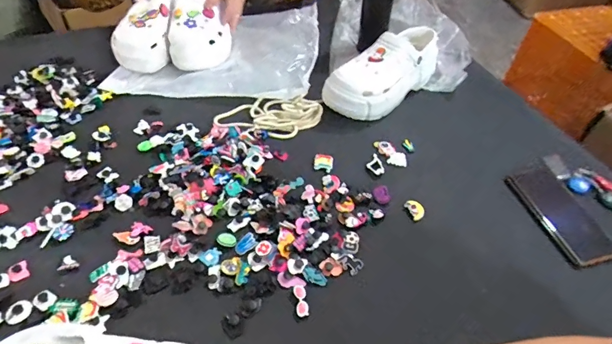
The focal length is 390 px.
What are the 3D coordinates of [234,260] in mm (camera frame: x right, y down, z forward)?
(-91, 113, 504)

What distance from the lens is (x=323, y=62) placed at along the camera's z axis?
2.569ft

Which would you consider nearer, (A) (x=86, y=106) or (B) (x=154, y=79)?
(A) (x=86, y=106)

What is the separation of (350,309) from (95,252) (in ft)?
1.100

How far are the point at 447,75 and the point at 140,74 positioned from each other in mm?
609

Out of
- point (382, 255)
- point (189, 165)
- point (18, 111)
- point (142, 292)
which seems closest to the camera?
point (142, 292)

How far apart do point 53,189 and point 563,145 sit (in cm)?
83.4

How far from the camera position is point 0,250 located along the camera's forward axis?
1.677ft

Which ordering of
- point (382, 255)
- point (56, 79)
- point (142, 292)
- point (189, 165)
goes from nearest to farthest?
point (142, 292)
point (382, 255)
point (189, 165)
point (56, 79)

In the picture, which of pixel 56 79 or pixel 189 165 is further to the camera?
pixel 56 79

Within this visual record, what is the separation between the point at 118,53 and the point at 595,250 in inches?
34.02

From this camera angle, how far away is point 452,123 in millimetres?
774

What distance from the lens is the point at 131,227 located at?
0.533 m

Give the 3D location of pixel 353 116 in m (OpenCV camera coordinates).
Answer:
(0.084, -0.098, 0.690)

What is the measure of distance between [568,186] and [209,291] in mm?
558

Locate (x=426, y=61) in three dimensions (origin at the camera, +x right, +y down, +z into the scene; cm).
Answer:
(24.4, -22.5, 79.7)

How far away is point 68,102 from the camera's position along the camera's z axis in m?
0.706

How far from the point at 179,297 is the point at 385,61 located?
0.483m

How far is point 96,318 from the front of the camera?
0.449 metres

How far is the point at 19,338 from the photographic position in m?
0.366

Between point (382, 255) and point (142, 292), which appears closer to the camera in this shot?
point (142, 292)

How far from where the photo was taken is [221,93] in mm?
749

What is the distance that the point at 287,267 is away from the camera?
499mm
